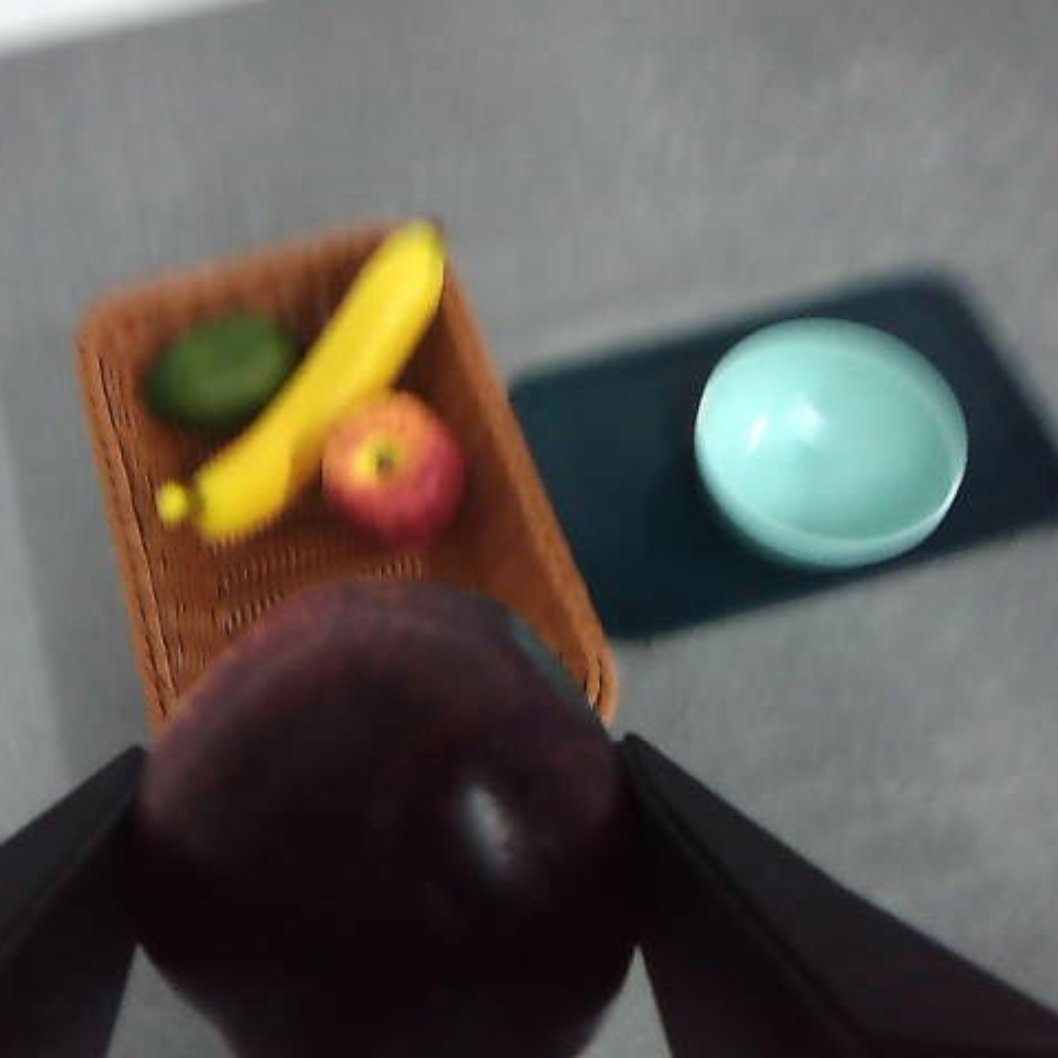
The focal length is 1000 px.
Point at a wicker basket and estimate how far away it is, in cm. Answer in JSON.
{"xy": [192, 594], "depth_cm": 48.6}
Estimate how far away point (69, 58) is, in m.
0.667
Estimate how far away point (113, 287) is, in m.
0.592
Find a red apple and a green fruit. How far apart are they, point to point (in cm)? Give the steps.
Red apple: at (395, 463), depth ≈ 45.5 cm
Green fruit: at (232, 362), depth ≈ 49.7 cm
Difference in the image plane ≈ 9.7 cm
Depth difference = 49.7 − 45.5 = 4.2 cm
Total distance = √(difference in the image plane² + depth difference²) = √(9.7² + 4.2²) = 10.6 cm
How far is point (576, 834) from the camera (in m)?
0.091
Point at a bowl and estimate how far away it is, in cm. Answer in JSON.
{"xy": [829, 430], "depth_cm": 52.5}
